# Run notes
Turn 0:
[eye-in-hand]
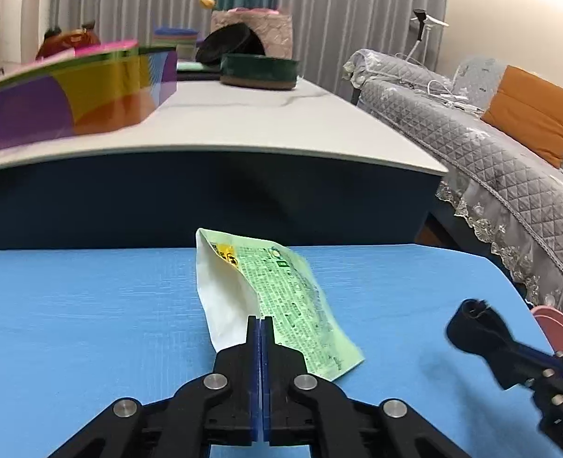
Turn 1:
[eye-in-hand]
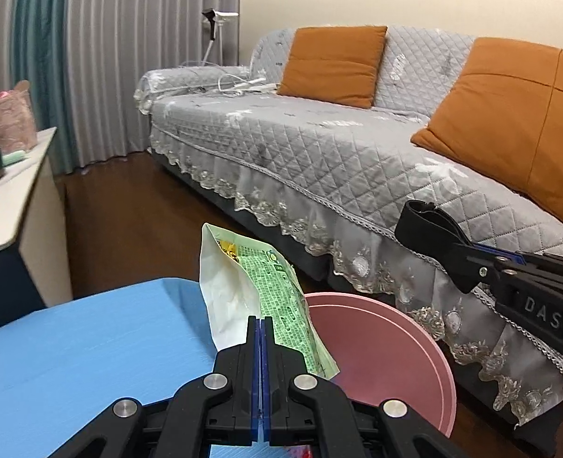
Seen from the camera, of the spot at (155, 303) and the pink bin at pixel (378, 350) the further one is the pink bin at pixel (378, 350).
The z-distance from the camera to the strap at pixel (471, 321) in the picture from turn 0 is 14.5 cm.
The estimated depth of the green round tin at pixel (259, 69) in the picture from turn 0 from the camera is 44.3 cm.
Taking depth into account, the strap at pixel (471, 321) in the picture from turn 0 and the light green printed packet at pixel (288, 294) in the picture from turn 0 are 11.9 cm apart.
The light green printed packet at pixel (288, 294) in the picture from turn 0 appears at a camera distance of 16.1 cm.
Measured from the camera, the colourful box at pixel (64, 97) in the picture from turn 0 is 17.6 cm away.
